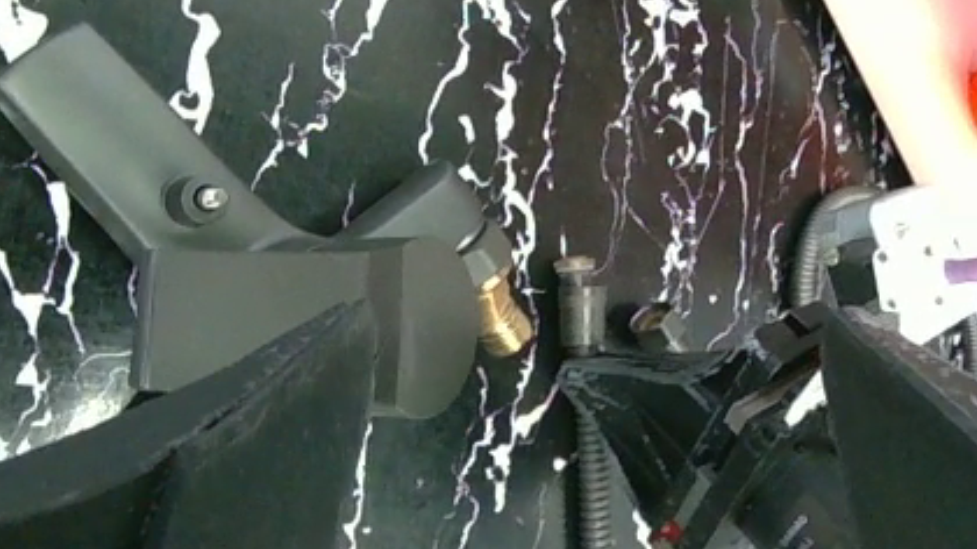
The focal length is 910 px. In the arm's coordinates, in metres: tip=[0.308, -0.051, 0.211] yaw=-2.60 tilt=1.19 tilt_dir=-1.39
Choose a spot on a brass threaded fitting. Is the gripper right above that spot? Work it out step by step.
Brass threaded fitting: at (503, 322)
Where the gripper would land: (188, 342)
Offset right in the image ≈ 0.110 m
Offset up in the image ≈ 0.012 m
Image right, in the arm's axes = (cos(yaw), sin(yaw)) = (cos(-2.60), sin(-2.60)) = (-0.857, -0.516)
Image up, in the arm's axes = (-sin(yaw), cos(yaw)) = (0.516, -0.857)
Move = offset right × image right + offset up × image up = 0.110 × (-0.857, -0.516) + 0.012 × (0.516, -0.857) = (-0.088, -0.067) m
Target = tip + move = (0.308, -0.051) + (-0.088, -0.067) = (0.220, -0.118) m
Distance to move = √((-0.088)² + (-0.067)²) = 0.111 m
Lined up (within 0.02 m)? 0.111 ≥ 0.02, so no
